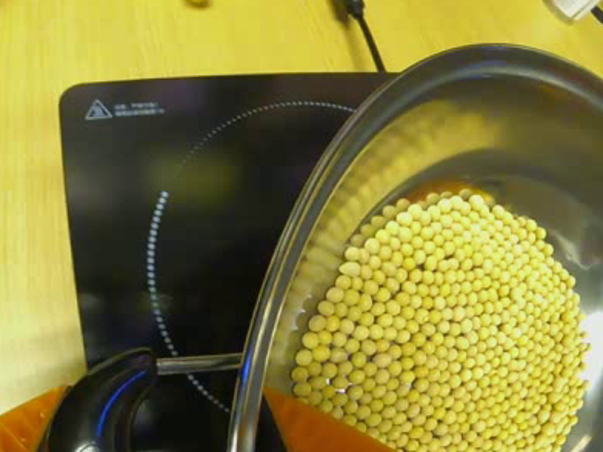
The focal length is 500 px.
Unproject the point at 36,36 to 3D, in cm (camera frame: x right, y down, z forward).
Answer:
(-16.7, -14.2, 26.3)

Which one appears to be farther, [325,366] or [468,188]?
[468,188]

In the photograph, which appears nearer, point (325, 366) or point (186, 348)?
point (325, 366)

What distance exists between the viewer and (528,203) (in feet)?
0.740

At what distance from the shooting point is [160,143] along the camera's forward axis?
23.9cm

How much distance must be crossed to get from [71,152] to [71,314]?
0.095 metres

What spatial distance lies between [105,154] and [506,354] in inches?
8.82

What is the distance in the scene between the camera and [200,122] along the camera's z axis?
0.819ft

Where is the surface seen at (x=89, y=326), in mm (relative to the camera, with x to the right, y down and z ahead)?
(-95, 55, 208)

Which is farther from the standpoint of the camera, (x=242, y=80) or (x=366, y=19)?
(x=366, y=19)

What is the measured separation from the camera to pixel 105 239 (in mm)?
219

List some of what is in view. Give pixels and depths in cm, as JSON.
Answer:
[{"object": "black cooktop", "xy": [162, 179], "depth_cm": 23.4}]

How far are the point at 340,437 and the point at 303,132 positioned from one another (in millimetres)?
191

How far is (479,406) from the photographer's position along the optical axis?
0.195 metres

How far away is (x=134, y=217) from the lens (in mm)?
225

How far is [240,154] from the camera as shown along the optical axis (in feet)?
0.818

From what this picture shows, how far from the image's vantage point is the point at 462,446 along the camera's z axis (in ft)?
0.614

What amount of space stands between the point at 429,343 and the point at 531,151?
0.106 meters
